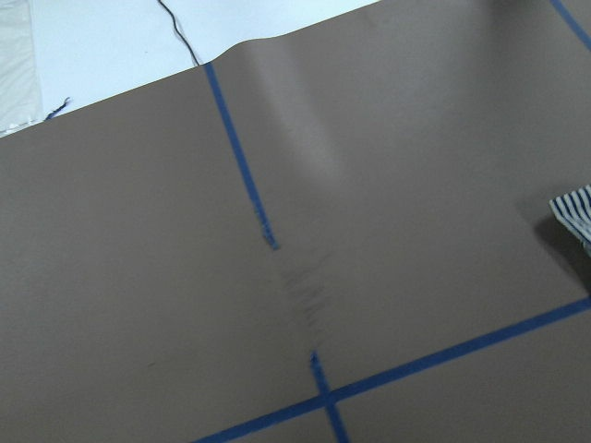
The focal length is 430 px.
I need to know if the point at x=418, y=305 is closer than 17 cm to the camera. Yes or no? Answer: no
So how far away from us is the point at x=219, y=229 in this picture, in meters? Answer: 0.429 m
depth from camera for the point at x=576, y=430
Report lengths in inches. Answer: 13.0 in
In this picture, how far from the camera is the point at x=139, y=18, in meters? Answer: 0.699 m
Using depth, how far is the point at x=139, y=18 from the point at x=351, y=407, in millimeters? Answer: 667 mm
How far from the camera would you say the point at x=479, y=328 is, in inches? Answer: 14.4 in
